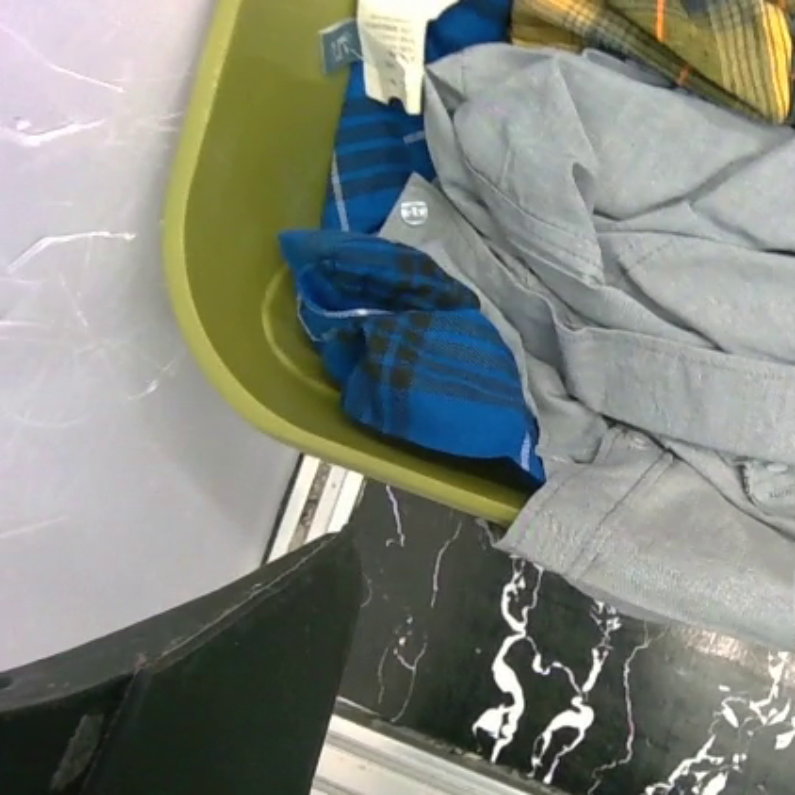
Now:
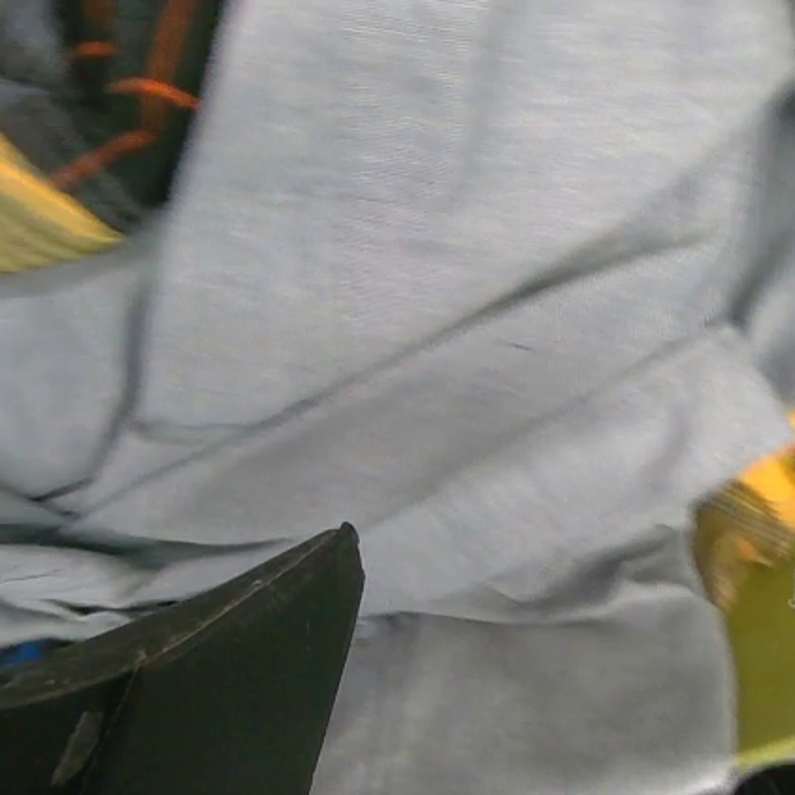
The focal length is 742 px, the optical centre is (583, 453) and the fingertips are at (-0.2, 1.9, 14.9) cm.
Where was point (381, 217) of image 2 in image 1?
out of view
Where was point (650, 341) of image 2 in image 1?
out of view
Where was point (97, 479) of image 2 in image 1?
[642, 216]
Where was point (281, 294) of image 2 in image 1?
out of view
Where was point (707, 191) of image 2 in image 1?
out of view
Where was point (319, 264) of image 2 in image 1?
out of view
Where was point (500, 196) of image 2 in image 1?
out of view
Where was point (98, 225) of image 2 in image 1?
[787, 109]
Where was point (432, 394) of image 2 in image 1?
out of view
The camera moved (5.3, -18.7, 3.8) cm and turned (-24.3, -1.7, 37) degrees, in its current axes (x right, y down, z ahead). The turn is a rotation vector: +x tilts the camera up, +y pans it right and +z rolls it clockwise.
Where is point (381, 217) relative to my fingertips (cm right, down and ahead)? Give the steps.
In image 1: out of view, so can't triangulate
Depth ≈ 14.7 cm
Right of the camera = (x - centre x) · depth / focal length = (381 - 583) · 14.7 / 742 = -4.0 cm
Down from the camera = (y - centre y) · depth / focal length = (217 - 453) · 14.7 / 742 = -4.7 cm
From the fingertips = (right, down, depth) - fingertips = (-4.0, -4.7, 14.7) - (-0.2, 1.9, 14.9) = (-3.8, -6.6, -0.2) cm
Would closing now pinch that exact spot? no
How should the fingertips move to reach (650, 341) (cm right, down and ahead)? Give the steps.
In image 1: out of view, so can't triangulate
Depth ≈ 18.5 cm
Right of the camera = (x - centre x) · depth / focal length = (650 - 583) · 18.5 / 742 = 1.7 cm
Down from the camera = (y - centre y) · depth / focal length = (341 - 453) · 18.5 / 742 = -2.8 cm
From the fingertips = (right, down, depth) - fingertips = (1.7, -2.8, 18.5) - (-0.2, 1.9, 14.9) = (1.9, -4.7, 3.6) cm
Would closing now pinch that exact spot? no
